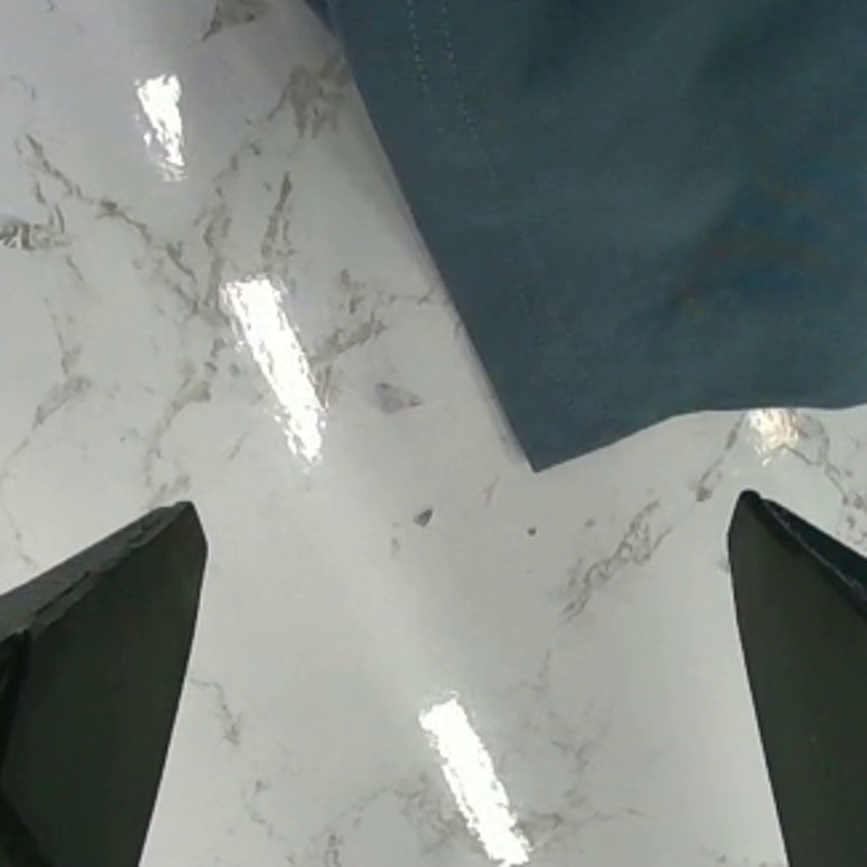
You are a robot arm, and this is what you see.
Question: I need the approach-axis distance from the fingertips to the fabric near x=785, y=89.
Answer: 105 mm.

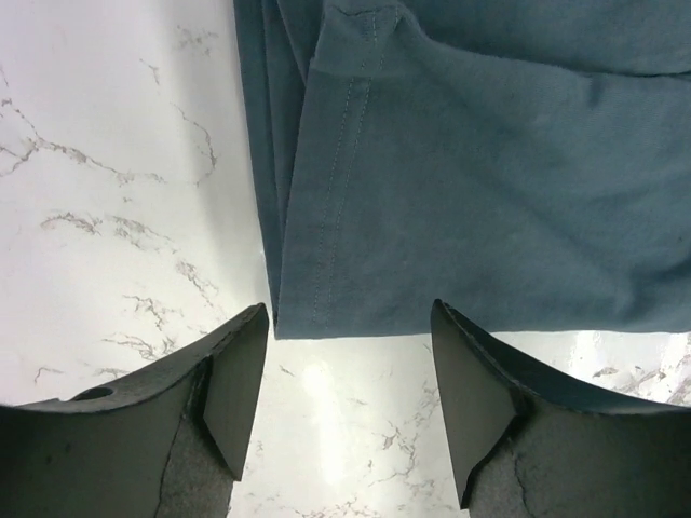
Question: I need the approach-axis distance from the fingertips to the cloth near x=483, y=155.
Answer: 58 mm.

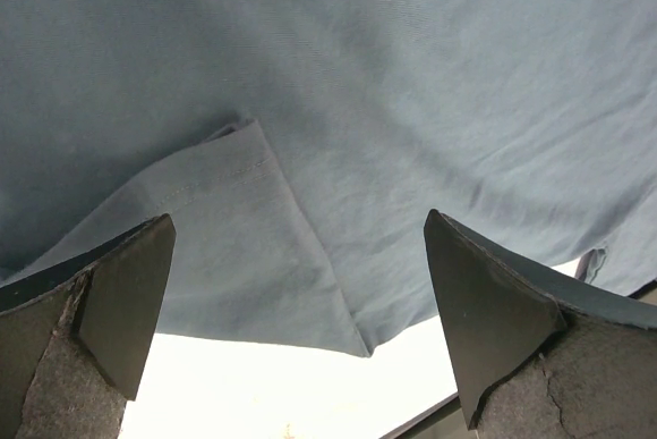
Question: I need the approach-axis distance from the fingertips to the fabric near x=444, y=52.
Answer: 75 mm.

